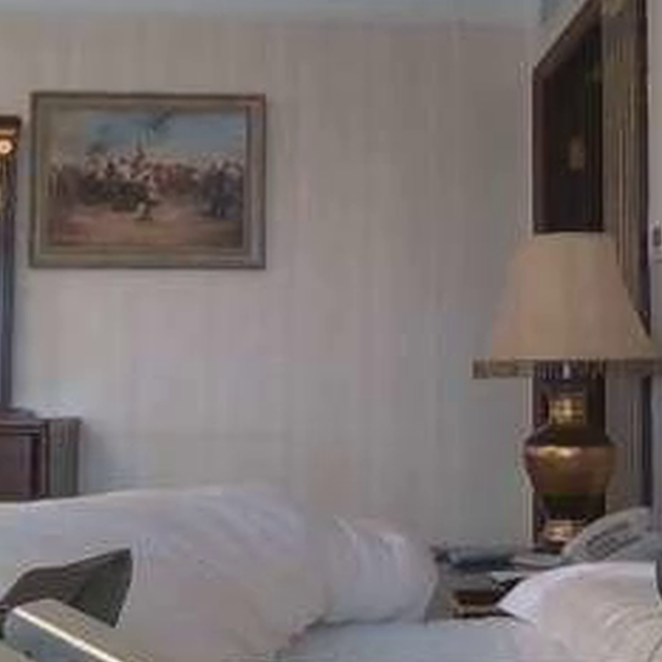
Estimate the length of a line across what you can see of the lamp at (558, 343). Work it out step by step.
Physical span ≈ 54.5 cm
Edges: (522, 243), (608, 479)
Apparent span = √((608 − 522)² + (479 − 243)²) = 251 px
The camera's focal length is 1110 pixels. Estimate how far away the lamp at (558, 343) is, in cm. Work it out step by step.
Distance from the camera = focal length × physical span / apparent span = 1110 × 54.5 / 251 = 241.0 cm
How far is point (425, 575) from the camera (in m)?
1.717
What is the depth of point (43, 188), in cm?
356.0
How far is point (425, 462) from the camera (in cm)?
356.3
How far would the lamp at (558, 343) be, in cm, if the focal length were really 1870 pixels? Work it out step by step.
Distance from the camera = focal length × physical span / apparent span = 1870 × 54.5 / 251 = 406.0 cm
